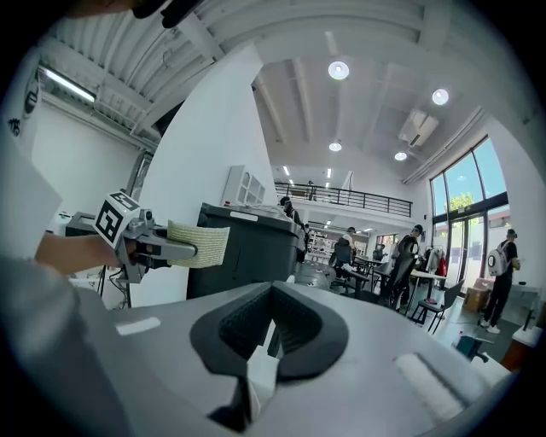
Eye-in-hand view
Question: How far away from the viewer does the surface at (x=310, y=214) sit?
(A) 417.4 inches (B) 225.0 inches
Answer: (B) 225.0 inches

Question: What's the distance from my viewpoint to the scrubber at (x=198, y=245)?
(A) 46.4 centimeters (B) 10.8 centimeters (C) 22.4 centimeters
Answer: (C) 22.4 centimeters

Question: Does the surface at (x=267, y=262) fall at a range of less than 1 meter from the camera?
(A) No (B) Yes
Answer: (B) Yes

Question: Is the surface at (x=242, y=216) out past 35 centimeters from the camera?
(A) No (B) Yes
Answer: (B) Yes

